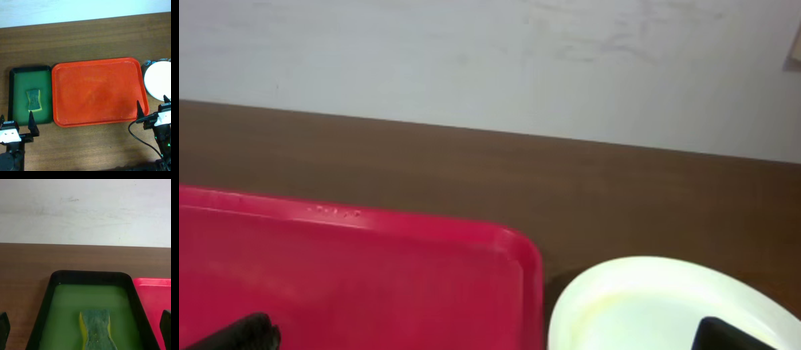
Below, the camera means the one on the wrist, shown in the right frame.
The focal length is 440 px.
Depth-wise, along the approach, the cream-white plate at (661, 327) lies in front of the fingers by 17cm.
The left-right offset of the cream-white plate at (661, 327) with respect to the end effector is 13cm right.
